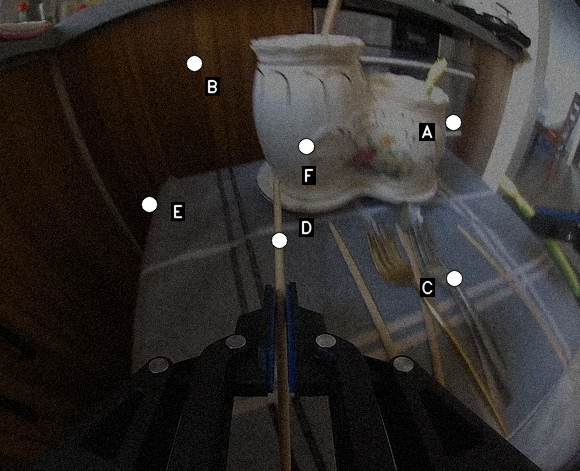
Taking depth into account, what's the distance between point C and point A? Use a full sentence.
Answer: The estimated distance from point A to point C is 29.7 inches.
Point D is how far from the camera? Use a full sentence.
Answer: Point D appears at a camera distance of 5.9 inches.
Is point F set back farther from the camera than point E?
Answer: No
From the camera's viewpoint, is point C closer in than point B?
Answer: Yes
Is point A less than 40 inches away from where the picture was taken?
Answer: Yes
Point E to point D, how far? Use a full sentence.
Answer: From point E to point D it is 17.5 inches.
